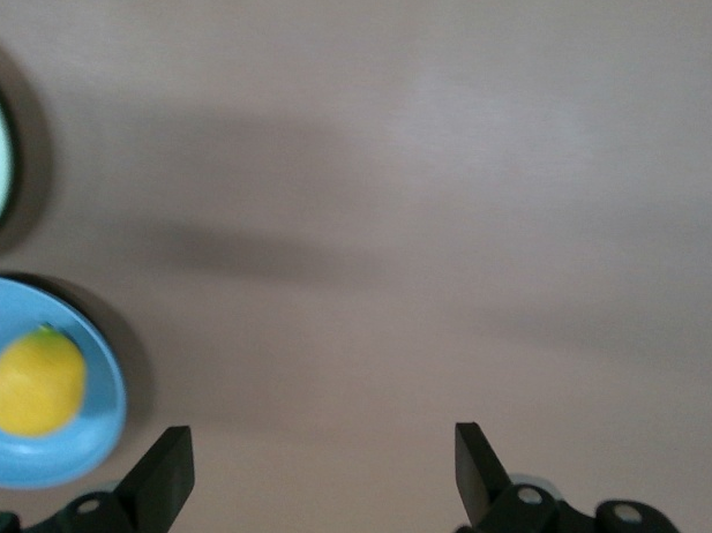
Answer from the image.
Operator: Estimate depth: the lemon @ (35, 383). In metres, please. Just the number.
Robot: 0.334
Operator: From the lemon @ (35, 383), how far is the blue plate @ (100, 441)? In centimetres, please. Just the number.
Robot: 8.9
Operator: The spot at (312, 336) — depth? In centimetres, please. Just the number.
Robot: 38.8
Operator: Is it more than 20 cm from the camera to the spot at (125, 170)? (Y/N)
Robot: Y
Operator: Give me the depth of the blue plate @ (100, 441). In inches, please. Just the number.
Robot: 15.4
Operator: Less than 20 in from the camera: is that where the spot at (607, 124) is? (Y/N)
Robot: Y
